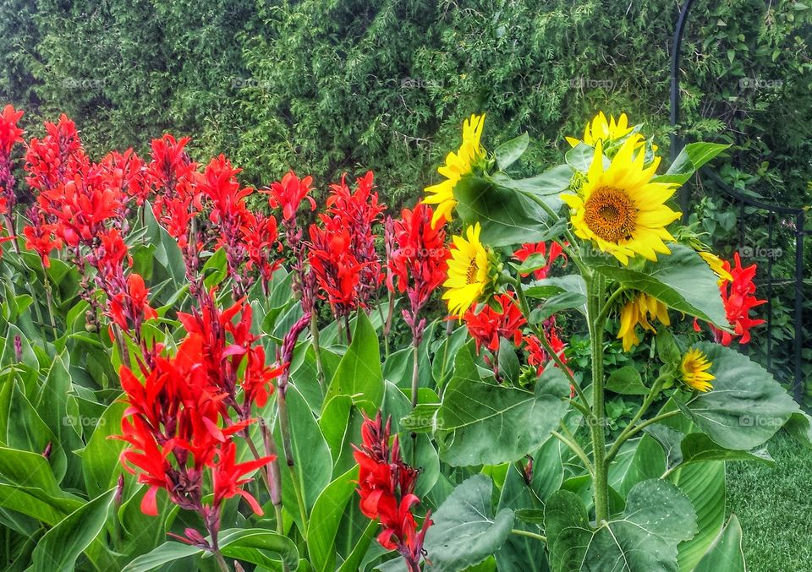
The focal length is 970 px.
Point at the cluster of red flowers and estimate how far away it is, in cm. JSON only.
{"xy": [195, 414], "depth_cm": 104.3}
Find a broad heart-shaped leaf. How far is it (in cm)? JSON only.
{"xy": [625, 533], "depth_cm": 114.8}
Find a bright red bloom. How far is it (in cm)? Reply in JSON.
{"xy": [389, 491], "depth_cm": 108.0}
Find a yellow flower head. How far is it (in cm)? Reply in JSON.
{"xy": [623, 205], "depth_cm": 109.6}
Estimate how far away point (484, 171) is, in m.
1.19
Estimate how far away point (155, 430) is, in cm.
104.2
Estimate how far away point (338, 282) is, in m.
1.67
